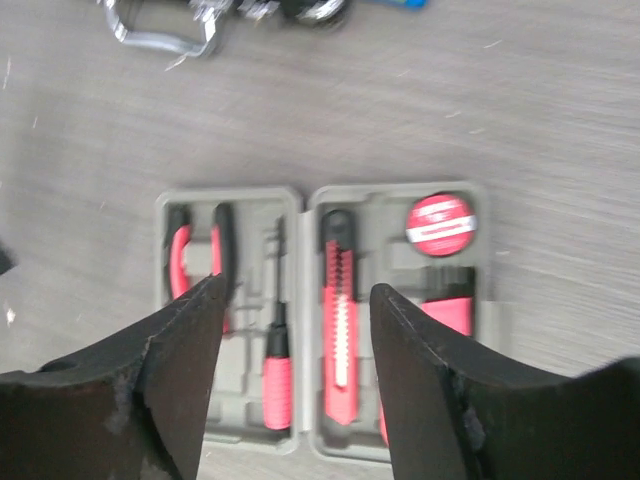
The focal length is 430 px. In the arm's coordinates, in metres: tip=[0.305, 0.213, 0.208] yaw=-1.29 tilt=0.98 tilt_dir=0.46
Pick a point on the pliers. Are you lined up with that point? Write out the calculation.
Pliers: at (176, 239)
Going straight down, the gripper lands at: (364, 280)
Offset right in the picture ≈ -0.148 m
Offset up in the picture ≈ 0.032 m
Picture right, in the arm's axes = (cos(yaw), sin(yaw)) = (cos(-1.29), sin(-1.29)) = (0.277, -0.961)
Picture up, in the arm's axes = (-sin(yaw), cos(yaw)) = (0.961, 0.277)
Move = offset right * picture right + offset up * picture up = -0.148 * (0.277, -0.961) + 0.032 * (0.961, 0.277) = (-0.010, 0.151) m
New position = tip + move = (0.305, 0.213) + (-0.010, 0.151) = (0.295, 0.364) m
Length of the move = sqrt((-0.010)^2 + 0.151^2) = 0.151 m
Lined up (within 0.02 m)? 0.151 >= 0.02, so no
